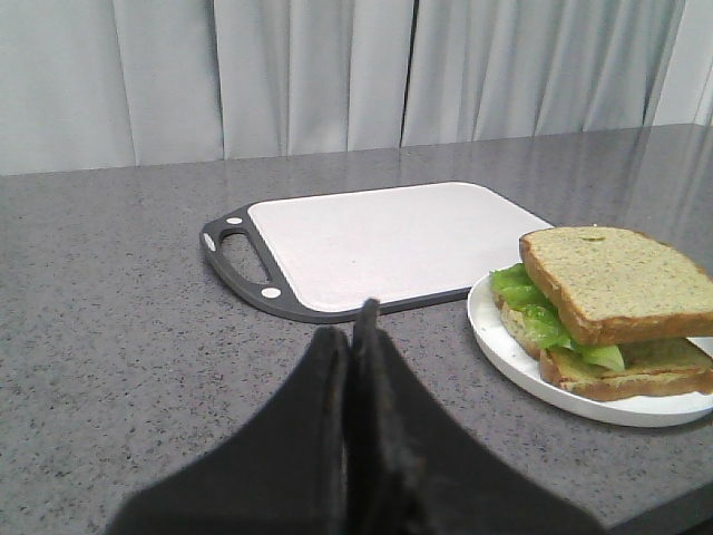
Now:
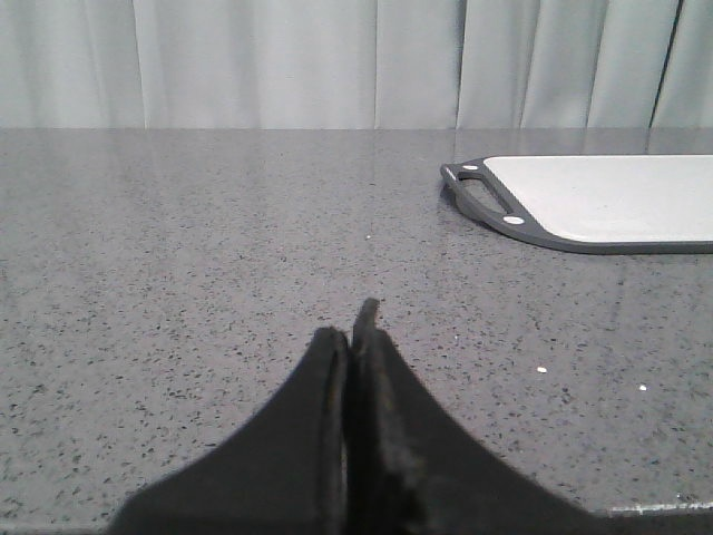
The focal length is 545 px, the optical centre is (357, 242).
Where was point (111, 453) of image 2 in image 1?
out of view
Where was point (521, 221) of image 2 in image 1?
[278, 292]
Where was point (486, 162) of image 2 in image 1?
[250, 211]
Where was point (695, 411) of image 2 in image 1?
hidden
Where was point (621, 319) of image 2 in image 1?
hidden
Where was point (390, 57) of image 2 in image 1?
[142, 92]
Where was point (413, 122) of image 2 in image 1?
[179, 156]
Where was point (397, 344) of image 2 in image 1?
hidden
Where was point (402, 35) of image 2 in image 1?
[152, 69]
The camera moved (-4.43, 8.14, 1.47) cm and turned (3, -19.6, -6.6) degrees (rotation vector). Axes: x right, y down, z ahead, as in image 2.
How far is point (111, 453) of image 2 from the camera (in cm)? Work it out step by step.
Match in image 1: out of view, so can't triangulate
Estimated depth ≈ 21.1 cm
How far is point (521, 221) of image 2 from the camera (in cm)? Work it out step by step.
Match in image 1: (278, 292)
Lens distortion: small
With the camera's turn undone = (278, 292) rotated by (-3, 19.6, 6.6) degrees = (459, 323)
Parallax in y = 323 - 221 = 102 px
Pixels from centre = 323 - 242 = 81 px
Depth = (focal length × move down - pixels from centre × move ahead) / parallax = (545 × 8.14 - 81 × 1.47) / 102 = (4436.3 - 119.07) / 102 = 4317.23 / 102 = 42.3 cm
